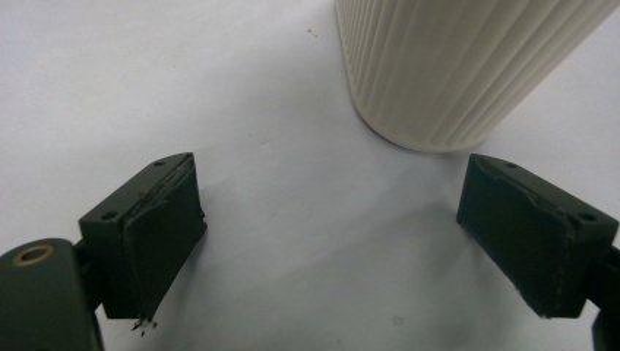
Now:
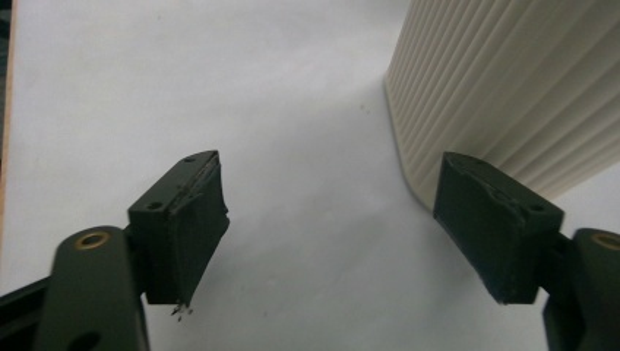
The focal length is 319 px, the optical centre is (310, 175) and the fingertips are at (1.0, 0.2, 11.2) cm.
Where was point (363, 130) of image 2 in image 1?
[309, 55]
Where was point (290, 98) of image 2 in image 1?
[228, 27]
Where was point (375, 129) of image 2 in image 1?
[322, 53]
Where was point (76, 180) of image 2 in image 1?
out of view
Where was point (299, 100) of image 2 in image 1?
[238, 27]
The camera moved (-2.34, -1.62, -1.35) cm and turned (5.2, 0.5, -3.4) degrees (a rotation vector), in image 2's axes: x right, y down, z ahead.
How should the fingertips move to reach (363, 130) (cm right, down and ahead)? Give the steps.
In image 1: (309, 55)
Lens distortion: small
Corrected for the turn = (309, 55) rotated by (-5.2, -0.5, 3.4) degrees = (312, 87)
Parallax in x = 312 - 363 = -51 px
Pixels from centre = 312 - 310 = 2 px
Depth = (focal length × move right - pixels from centre × move ahead) / parallax = (319 × (-2.34) - 2 × (-1.35)) / (-51) = (-746.46 - (-2.7)) / (-51) = -743.76 / (-51) = 14.6 cm
Right of the camera = (x - centre x) × depth / focal length = (363 - 310) × 14.6 / 319 = 2.4 cm
Down from the camera = (y - centre y) × depth / focal length = (130 - 175) × 14.6 / 319 = -2.1 cm
Offset = (right, down, depth) - fingertips = (2.4, -2.1, 14.6) - (1.0, 0.2, 11.2) = (1.4, -2.3, 3.4) cm
Between the fingers? no
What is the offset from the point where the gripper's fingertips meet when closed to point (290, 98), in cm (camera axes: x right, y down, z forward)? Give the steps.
In image 1: (228, 27)
Lens distortion: small
Corrected for the turn = (228, 27) rotated by (-5.2, -0.5, 3.4) degrees = (236, 56)
Parallax in x = 236 - 290 = -54 px
Pixels from centre = 236 - 310 = -74 px
Depth = (focal length × move right - pixels from centre × move ahead) / parallax = (319 × (-2.34) - (-74) × (-1.35)) / (-54) = (-746.46 - 99.9) / (-54) = -846.36 / (-54) = 15.7 cm
Right of the camera = (x - centre x) × depth / focal length = (290 - 310) × 15.7 / 319 = -1.0 cm
Down from the camera = (y - centre y) × depth / focal length = (98 - 175) × 15.7 / 319 = -3.8 cm
Offset = (right, down, depth) - fingertips = (-1.0, -3.8, 15.7) - (1.0, 0.2, 11.2) = (-2.0, -4.0, 4.5) cm
Between the fingers? no
